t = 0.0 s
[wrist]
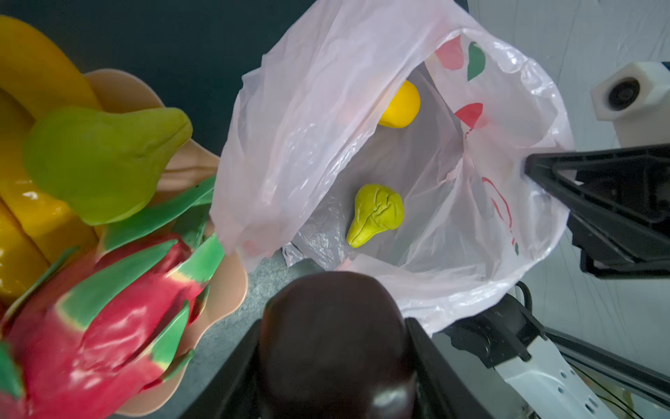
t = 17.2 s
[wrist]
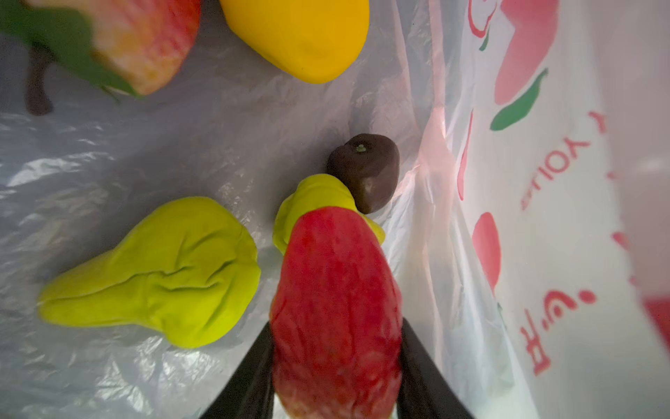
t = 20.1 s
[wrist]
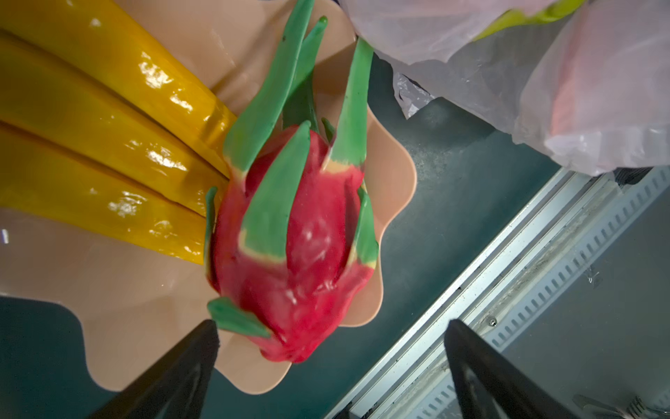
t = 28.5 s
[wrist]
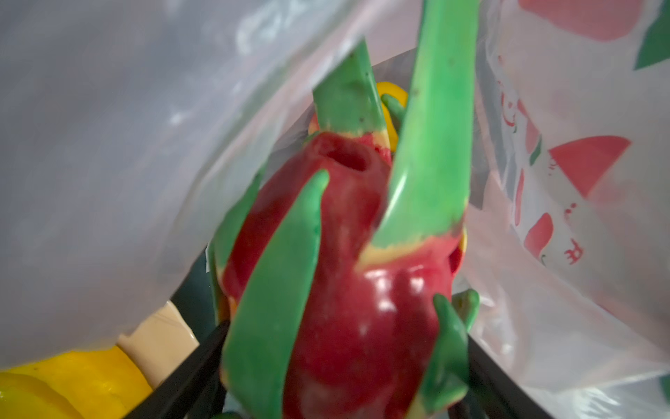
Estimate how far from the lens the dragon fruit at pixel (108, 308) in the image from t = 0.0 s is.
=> The estimated depth of the dragon fruit at pixel (108, 308) in the image from t = 0.0 s from the camera is 13.4 centimetres.
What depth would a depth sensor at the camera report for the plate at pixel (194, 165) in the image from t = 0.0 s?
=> From the lens, the plate at pixel (194, 165) in the image from t = 0.0 s is about 20.5 centimetres away.
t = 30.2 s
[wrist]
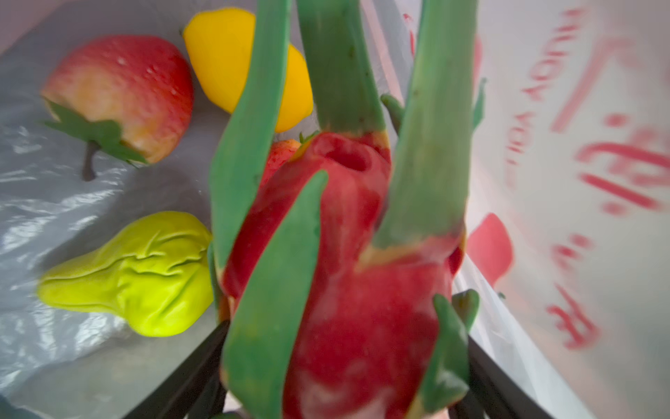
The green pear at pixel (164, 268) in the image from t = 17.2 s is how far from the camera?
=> Along the camera's viewing axis, the green pear at pixel (164, 268) in the image from t = 17.2 s is 9.7 centimetres out.
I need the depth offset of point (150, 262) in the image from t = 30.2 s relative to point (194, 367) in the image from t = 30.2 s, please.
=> Relative to the camera, point (150, 262) in the image from t = 30.2 s is deeper than point (194, 367) in the image from t = 30.2 s by 6.1 centimetres.
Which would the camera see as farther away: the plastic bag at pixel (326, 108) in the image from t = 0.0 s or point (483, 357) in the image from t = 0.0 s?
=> Ranking the plastic bag at pixel (326, 108) in the image from t = 0.0 s and point (483, 357) in the image from t = 0.0 s by depth, the farther comes out as point (483, 357) in the image from t = 0.0 s.
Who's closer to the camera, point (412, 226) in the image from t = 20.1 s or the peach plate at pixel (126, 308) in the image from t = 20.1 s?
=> For point (412, 226) in the image from t = 20.1 s versus the peach plate at pixel (126, 308) in the image from t = 20.1 s, closer to the camera is the peach plate at pixel (126, 308) in the image from t = 20.1 s.
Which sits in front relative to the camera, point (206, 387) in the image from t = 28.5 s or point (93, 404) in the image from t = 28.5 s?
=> From the camera's viewpoint, the closer of point (206, 387) in the image from t = 28.5 s and point (93, 404) in the image from t = 28.5 s is point (206, 387) in the image from t = 28.5 s.
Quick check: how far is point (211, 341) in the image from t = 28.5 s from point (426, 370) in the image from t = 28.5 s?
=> The vector from point (211, 341) in the image from t = 28.5 s to point (426, 370) in the image from t = 28.5 s has a length of 6.9 centimetres.
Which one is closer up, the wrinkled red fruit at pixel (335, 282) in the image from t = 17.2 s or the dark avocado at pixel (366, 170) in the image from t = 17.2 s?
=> Between the wrinkled red fruit at pixel (335, 282) in the image from t = 17.2 s and the dark avocado at pixel (366, 170) in the image from t = 17.2 s, the one more in the foreground is the wrinkled red fruit.
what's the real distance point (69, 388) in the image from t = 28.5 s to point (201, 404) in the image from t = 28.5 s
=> The straight-line distance between point (69, 388) in the image from t = 28.5 s and point (201, 404) in the image from t = 28.5 s is 19.8 centimetres.
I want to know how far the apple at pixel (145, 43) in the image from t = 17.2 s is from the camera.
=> The camera is separated from the apple at pixel (145, 43) in the image from t = 17.2 s by 7.7 centimetres.
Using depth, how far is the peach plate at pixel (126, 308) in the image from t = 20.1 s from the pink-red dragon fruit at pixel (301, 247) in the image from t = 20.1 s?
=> The direct distance between the peach plate at pixel (126, 308) in the image from t = 20.1 s and the pink-red dragon fruit at pixel (301, 247) in the image from t = 20.1 s works out to 15.5 centimetres.
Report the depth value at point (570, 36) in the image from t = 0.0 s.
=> The camera depth at point (570, 36) in the image from t = 0.0 s is 38.4 centimetres.
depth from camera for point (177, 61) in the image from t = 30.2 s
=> Relative to the camera, point (177, 61) in the image from t = 30.2 s sits at a depth of 14.3 centimetres.
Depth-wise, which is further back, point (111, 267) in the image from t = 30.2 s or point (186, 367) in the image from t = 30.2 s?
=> Comparing point (111, 267) in the image from t = 30.2 s with point (186, 367) in the image from t = 30.2 s, the object at greater depth is point (111, 267) in the image from t = 30.2 s.
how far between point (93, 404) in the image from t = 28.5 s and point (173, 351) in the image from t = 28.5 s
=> The vector from point (93, 404) in the image from t = 28.5 s to point (173, 351) in the image from t = 28.5 s has a length of 5.4 centimetres.
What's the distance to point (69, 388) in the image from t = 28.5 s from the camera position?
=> Point (69, 388) in the image from t = 28.5 s is at a depth of 17.3 centimetres.
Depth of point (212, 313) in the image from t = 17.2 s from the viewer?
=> From where the picture was taken, point (212, 313) in the image from t = 17.2 s is about 11.0 centimetres away.
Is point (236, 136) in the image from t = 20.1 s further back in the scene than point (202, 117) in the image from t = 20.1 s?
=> No.
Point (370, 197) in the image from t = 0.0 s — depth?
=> The photo places point (370, 197) in the image from t = 0.0 s at a depth of 31.4 centimetres.
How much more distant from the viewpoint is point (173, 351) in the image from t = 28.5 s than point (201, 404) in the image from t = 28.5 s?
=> The camera's distance to point (173, 351) in the image from t = 28.5 s is greater than its distance to point (201, 404) in the image from t = 28.5 s by 13.4 centimetres.
